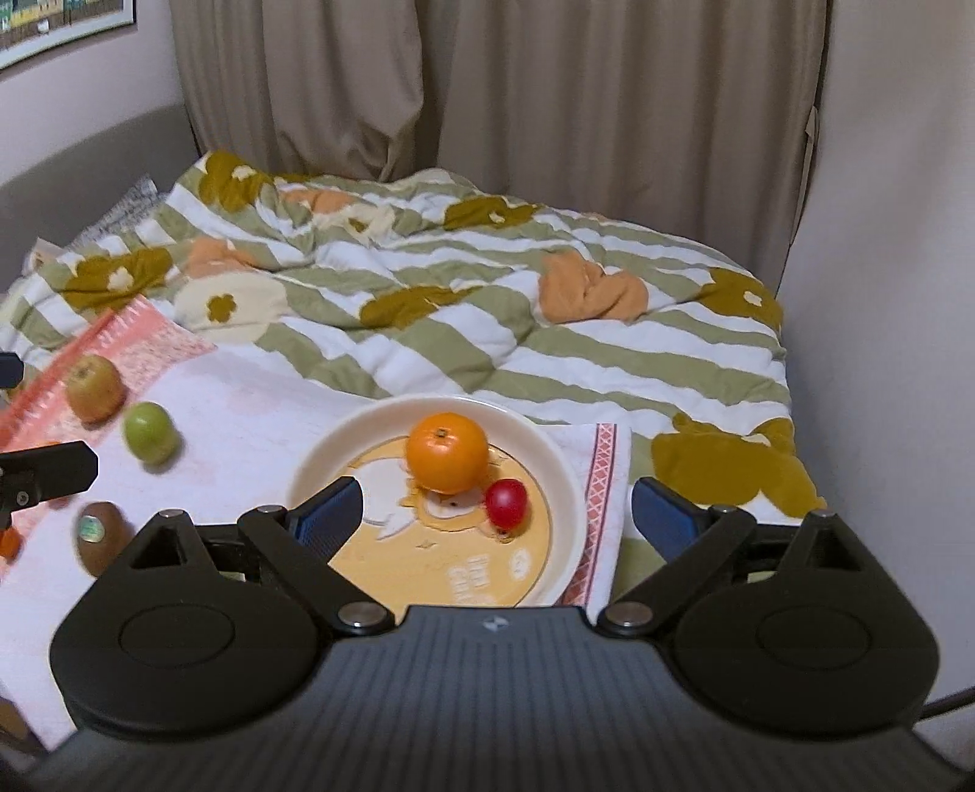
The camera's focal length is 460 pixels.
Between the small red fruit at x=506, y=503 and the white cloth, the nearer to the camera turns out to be the small red fruit.
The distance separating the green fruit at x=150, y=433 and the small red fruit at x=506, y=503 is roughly 29.9 centimeters.
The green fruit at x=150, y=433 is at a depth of 30.1 centimeters.
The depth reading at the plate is 30.2 centimeters.
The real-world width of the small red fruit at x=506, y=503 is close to 2.8 centimeters.
